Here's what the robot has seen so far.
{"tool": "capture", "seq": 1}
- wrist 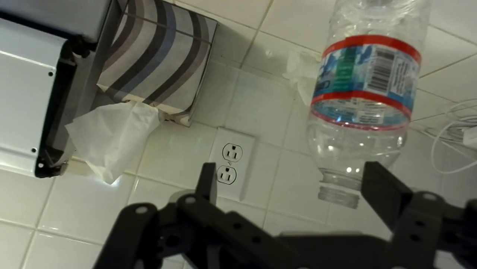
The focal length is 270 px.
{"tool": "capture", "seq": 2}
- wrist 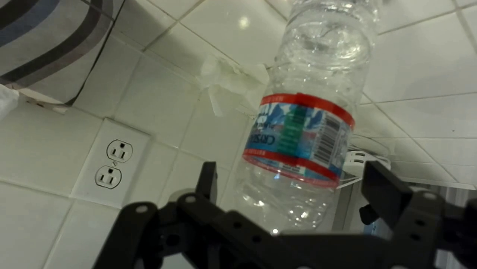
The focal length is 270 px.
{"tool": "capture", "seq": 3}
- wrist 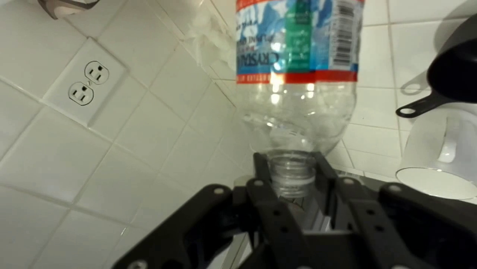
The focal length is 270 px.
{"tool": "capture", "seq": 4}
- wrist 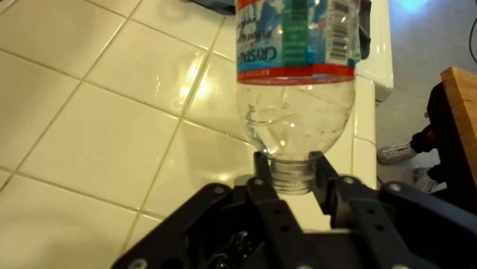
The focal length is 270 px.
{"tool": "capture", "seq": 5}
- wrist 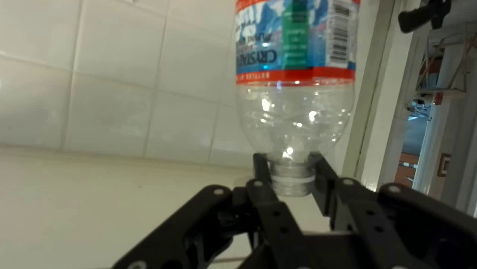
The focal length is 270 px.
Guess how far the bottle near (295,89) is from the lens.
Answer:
13.5 centimeters
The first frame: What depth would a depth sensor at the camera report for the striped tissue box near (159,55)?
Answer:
34.6 centimeters
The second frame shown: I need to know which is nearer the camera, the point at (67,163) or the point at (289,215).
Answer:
The point at (289,215)
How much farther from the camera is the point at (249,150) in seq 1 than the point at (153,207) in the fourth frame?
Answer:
21.1 centimeters
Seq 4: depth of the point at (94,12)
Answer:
34.9 centimeters
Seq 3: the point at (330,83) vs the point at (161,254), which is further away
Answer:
The point at (330,83)
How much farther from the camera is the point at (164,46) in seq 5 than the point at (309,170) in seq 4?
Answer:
27.3 centimeters
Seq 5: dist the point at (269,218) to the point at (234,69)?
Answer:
41.5 centimeters
